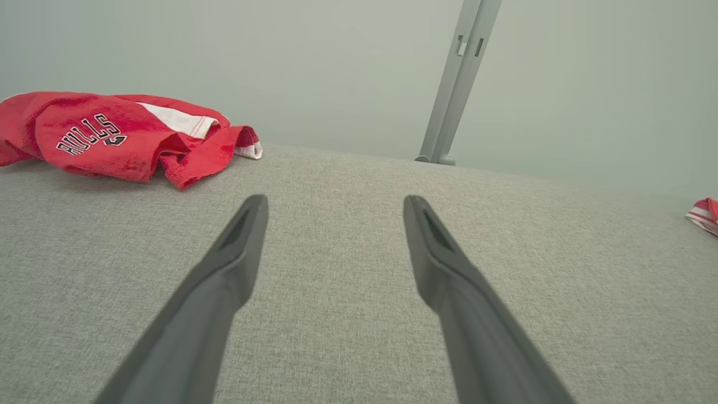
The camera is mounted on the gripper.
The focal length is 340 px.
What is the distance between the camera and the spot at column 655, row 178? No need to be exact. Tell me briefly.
The spot at column 655, row 178 sits about 0.85 meters away.
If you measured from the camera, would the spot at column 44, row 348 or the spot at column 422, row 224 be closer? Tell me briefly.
The nearer one is the spot at column 422, row 224.
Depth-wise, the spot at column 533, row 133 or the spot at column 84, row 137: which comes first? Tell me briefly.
The spot at column 84, row 137 is closer.
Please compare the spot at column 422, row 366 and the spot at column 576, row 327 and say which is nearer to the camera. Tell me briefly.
The nearer one is the spot at column 422, row 366.
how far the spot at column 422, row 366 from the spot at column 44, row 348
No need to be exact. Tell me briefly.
About 0.21 meters, straight-line.
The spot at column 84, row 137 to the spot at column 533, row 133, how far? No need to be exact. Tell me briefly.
roughly 0.80 meters
